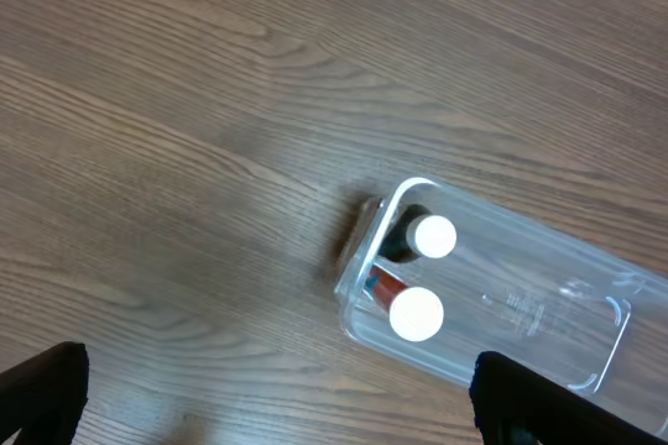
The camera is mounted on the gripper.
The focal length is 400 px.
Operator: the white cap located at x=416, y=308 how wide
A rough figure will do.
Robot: 3cm
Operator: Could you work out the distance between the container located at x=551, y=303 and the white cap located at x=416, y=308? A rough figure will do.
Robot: 25cm
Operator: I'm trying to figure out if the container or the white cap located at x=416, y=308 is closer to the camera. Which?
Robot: the white cap
